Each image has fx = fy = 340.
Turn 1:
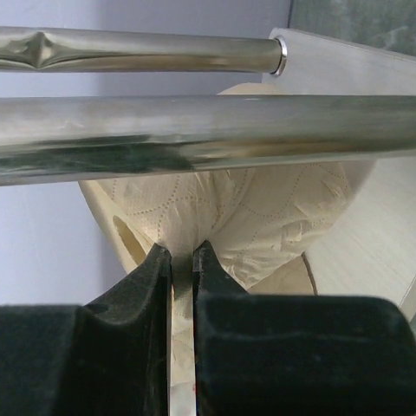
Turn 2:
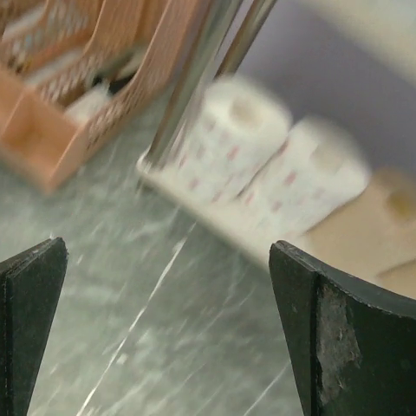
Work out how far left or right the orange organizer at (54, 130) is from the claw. left: 16.6 centimetres
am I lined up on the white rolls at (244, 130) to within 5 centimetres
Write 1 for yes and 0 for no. 0
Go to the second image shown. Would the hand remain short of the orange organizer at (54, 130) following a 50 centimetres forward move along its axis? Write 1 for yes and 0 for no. 0
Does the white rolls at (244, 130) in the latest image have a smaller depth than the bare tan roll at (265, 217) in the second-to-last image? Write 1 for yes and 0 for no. 0
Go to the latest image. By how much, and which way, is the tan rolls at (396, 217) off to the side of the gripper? right: 25.3 centimetres
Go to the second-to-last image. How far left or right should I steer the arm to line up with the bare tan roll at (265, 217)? right: 3.3 centimetres
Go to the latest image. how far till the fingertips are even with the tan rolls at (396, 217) about 15.8 centimetres
